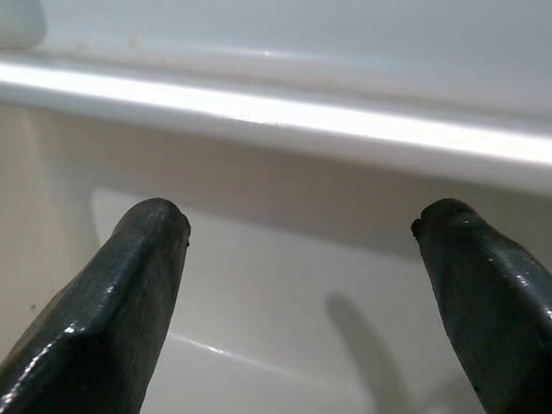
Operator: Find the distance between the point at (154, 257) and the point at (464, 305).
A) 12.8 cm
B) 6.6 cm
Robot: B
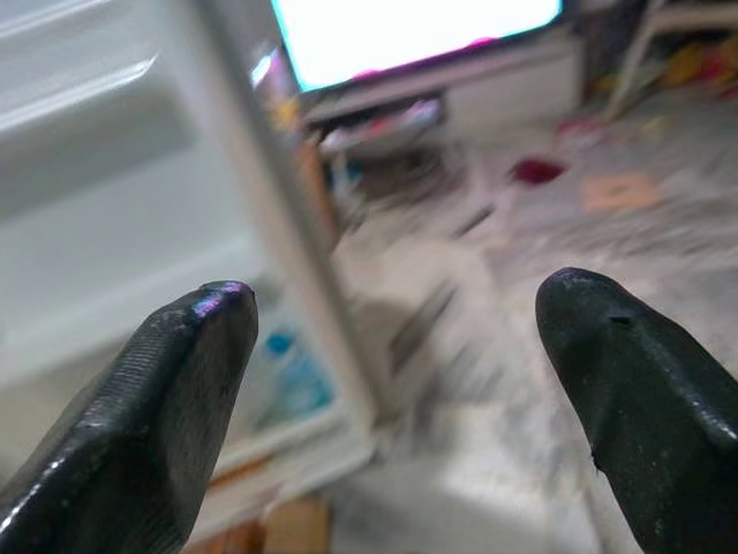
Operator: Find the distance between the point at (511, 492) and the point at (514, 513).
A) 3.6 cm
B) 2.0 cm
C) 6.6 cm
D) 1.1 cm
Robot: A
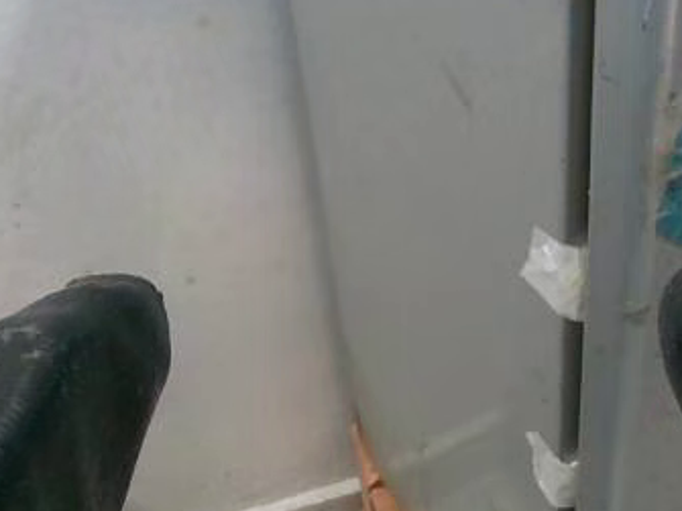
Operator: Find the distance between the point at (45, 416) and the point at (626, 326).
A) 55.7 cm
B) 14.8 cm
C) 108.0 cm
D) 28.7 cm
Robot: D
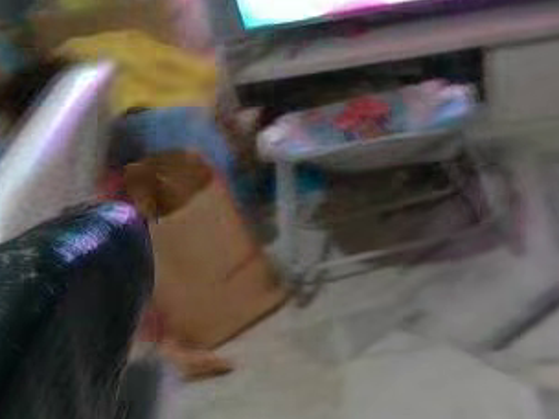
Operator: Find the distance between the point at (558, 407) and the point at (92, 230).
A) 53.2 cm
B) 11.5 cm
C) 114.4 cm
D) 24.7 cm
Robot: C
